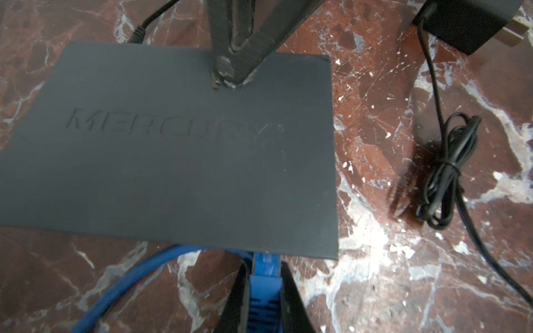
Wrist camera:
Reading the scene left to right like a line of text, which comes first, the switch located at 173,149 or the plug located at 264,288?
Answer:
the switch
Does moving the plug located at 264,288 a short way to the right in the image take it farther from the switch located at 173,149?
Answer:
yes
